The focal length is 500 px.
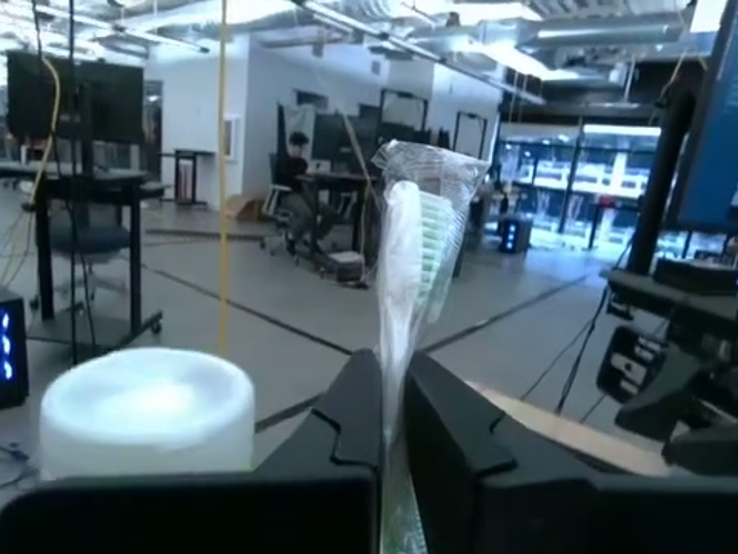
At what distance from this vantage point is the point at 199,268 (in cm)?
433.0

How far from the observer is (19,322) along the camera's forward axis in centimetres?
203.3

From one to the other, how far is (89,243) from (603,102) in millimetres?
5294

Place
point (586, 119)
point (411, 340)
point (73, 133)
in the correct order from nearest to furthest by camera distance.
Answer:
point (411, 340)
point (73, 133)
point (586, 119)

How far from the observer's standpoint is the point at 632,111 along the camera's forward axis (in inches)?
215.38

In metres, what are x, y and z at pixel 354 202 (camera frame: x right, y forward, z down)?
(-0.149, 4.844, -0.720)

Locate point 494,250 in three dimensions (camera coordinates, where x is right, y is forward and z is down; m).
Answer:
(1.511, 6.138, -0.324)

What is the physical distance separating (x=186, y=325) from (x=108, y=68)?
5.053ft

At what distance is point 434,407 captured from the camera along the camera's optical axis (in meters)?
0.078

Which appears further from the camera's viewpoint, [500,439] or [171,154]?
[171,154]

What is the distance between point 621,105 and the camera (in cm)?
548.9

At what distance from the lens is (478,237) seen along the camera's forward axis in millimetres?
5908

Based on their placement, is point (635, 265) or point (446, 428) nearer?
point (446, 428)

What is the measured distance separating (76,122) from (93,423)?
2.331 m

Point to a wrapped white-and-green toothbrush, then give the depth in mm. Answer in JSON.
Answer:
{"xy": [417, 231], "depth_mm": 109}

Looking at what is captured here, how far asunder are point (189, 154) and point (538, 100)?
4.128 m

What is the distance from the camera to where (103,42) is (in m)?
5.665

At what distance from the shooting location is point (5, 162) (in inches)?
85.45
